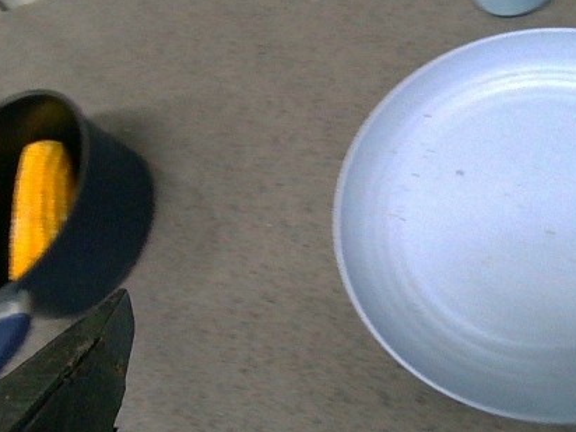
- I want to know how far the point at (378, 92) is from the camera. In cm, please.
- 39.9 centimeters
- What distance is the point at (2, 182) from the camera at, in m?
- 0.486 meters
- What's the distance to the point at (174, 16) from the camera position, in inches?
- 21.0 inches
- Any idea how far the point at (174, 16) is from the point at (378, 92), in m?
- 0.246 meters
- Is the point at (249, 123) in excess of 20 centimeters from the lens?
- yes
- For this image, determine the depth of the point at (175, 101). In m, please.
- 0.489 meters
